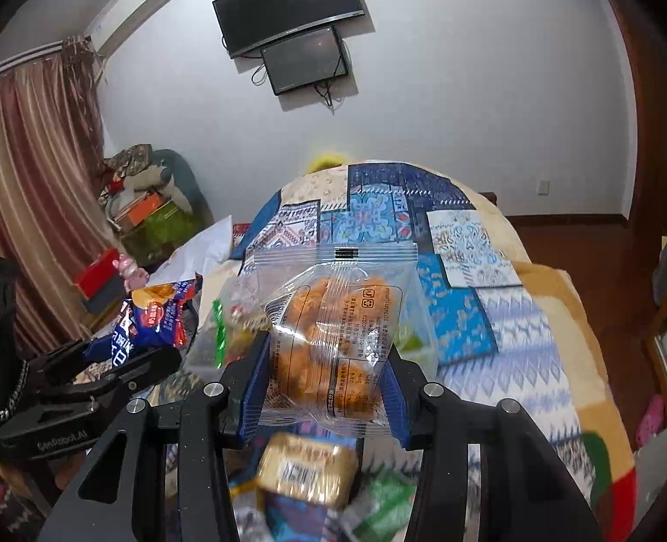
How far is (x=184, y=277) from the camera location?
2.964 ft

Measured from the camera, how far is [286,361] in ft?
0.348

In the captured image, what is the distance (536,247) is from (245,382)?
161.7 cm

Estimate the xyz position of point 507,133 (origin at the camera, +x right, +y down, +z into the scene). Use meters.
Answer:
(0.931, -0.726, 1.064)

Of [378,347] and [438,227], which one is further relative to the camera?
[438,227]

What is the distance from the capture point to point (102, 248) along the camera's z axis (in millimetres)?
1310

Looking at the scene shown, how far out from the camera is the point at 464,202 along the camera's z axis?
21.01 inches

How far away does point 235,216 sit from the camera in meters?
1.724

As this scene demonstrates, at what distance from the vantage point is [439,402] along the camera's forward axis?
6.9 centimetres

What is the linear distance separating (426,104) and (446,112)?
10.9 cm

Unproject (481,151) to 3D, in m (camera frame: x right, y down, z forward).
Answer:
(0.794, -0.633, 1.172)

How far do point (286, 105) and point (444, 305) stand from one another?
1.348 metres

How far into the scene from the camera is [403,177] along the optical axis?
2.000ft

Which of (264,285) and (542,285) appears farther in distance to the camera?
(542,285)

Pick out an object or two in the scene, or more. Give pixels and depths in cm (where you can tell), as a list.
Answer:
- gold boxed snack (307, 468): 17.1 cm
- blue bag (155, 320): 12.9 cm
- green packet (381, 502)

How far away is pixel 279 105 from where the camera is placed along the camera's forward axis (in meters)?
1.224

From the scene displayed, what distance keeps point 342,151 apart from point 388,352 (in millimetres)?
1414

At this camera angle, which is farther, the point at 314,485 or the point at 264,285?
the point at 314,485
